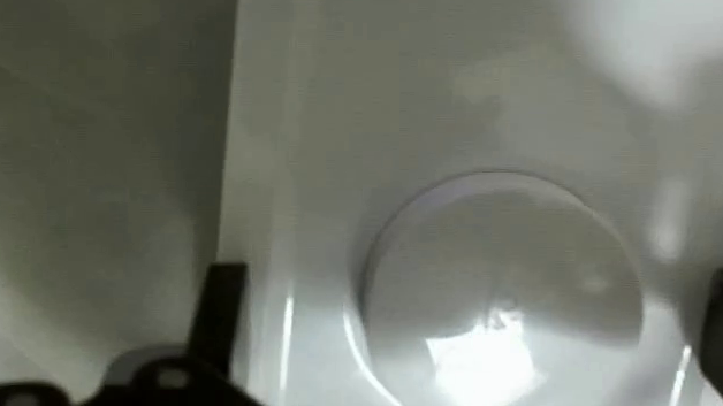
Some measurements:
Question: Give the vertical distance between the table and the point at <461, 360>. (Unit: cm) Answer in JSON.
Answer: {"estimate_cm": 2.8}

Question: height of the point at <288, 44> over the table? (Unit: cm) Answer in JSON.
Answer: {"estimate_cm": 2.7}

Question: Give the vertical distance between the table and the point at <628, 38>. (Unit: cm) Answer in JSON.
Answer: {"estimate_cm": 2.1}

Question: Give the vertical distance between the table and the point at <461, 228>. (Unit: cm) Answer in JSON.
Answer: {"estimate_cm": 2.7}

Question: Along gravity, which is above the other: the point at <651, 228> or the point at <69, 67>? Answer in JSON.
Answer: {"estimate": "point at <651, 228>"}

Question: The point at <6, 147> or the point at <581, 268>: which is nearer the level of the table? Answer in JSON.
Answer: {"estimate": "point at <6, 147>"}

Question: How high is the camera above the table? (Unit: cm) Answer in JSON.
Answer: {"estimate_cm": 19.0}

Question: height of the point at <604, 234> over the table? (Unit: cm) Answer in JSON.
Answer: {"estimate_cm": 2.6}

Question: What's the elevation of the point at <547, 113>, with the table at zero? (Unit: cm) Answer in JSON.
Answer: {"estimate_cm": 2.1}

